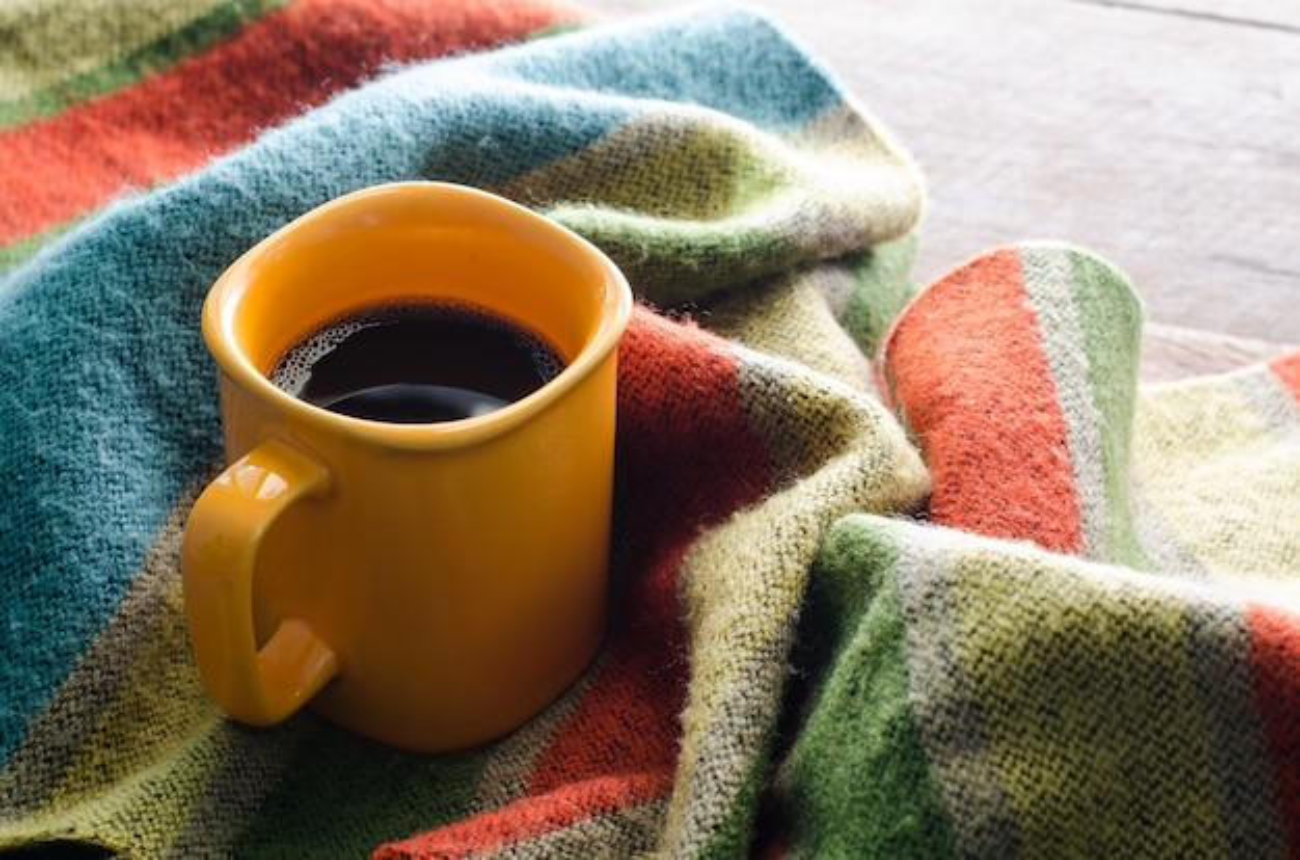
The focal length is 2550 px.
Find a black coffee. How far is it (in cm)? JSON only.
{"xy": [418, 362], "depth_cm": 56.3}
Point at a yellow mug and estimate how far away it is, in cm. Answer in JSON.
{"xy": [405, 507], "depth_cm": 51.4}
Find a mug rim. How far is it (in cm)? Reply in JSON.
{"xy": [414, 431], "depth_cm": 50.1}
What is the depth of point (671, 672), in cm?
57.8
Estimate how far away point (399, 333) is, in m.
0.572
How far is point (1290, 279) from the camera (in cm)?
74.0
